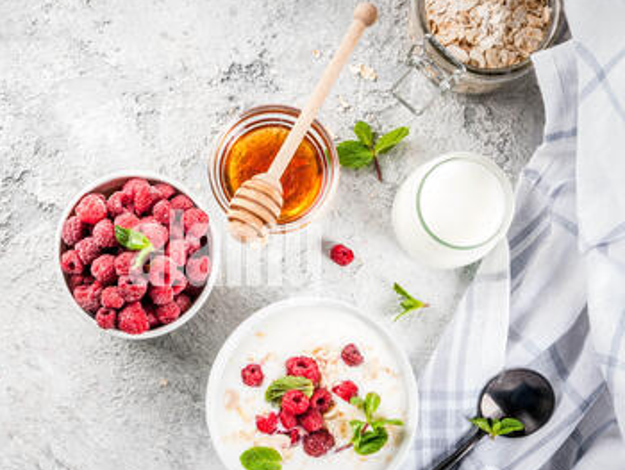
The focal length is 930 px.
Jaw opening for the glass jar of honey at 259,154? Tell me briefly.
Edge to edge, the glass jar of honey at 259,154 spans 7.7 cm.
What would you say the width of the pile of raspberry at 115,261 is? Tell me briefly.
The real width of the pile of raspberry at 115,261 is roughly 8.8 cm.
